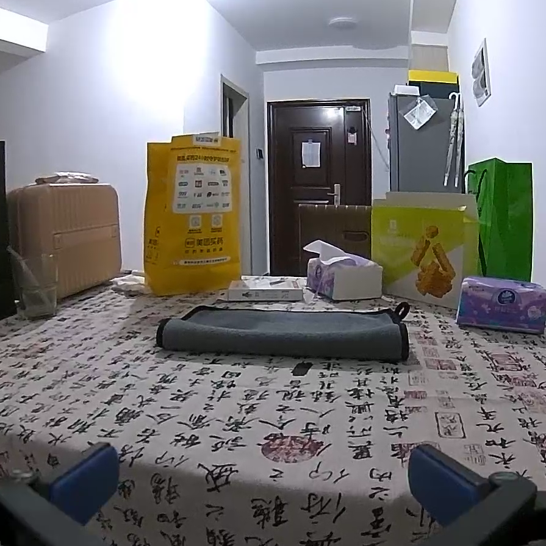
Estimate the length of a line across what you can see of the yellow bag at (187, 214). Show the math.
Physical size ≈ 18.7 cm
Edge pixels: (144, 215), (238, 214)
Size in the image = √((238 − 144)² + (215 − 214)²) = 94 px
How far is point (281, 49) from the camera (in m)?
4.28
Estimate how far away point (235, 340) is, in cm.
51.4
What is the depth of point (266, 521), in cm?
27.7
